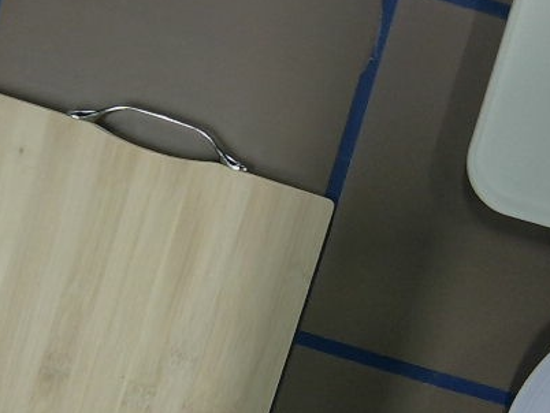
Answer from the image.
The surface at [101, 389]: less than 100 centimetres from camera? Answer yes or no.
yes
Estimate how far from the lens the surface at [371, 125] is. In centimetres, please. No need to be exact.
I'd say 41 centimetres.
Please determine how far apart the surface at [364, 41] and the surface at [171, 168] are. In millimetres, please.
My estimate is 147 millimetres.
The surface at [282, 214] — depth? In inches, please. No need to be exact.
About 16 inches.
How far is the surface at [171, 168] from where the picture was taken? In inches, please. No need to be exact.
Close to 16 inches.
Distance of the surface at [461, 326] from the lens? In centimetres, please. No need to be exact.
Roughly 42 centimetres from the viewpoint.
